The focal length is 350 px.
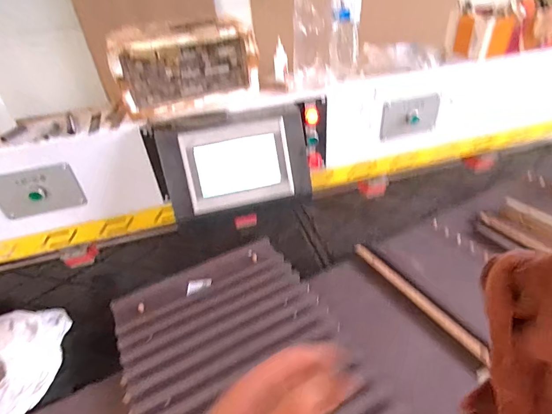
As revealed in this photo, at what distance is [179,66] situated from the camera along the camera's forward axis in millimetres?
657

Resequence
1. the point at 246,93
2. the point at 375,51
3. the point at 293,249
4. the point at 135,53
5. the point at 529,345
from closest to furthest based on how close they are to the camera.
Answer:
the point at 529,345 < the point at 135,53 < the point at 246,93 < the point at 375,51 < the point at 293,249

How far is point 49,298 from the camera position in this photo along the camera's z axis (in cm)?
96.7

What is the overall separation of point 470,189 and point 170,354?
106.7 centimetres

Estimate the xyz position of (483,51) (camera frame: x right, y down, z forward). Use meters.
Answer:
(0.470, -0.352, 0.782)

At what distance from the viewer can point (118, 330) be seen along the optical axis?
759mm

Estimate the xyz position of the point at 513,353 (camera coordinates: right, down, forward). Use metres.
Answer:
(0.161, 0.099, 0.234)

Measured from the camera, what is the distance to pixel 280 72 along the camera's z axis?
759mm

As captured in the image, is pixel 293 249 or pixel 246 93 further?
pixel 293 249

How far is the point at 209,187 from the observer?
66.7cm

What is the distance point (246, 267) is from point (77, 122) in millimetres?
512

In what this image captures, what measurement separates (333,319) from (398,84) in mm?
542

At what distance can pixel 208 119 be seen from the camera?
0.645m

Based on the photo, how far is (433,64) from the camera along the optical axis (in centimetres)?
77.6

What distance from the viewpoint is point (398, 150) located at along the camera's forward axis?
85.8 cm

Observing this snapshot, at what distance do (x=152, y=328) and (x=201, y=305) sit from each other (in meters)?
0.116

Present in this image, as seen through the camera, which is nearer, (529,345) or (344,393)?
(529,345)

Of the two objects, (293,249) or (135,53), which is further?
(293,249)

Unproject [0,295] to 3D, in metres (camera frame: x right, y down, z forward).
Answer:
(-0.704, 0.226, 0.884)

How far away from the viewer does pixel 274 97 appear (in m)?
0.715

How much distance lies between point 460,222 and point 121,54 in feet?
3.096

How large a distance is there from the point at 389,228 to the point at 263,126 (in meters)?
0.560

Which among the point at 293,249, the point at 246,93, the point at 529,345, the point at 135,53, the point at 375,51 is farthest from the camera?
the point at 293,249
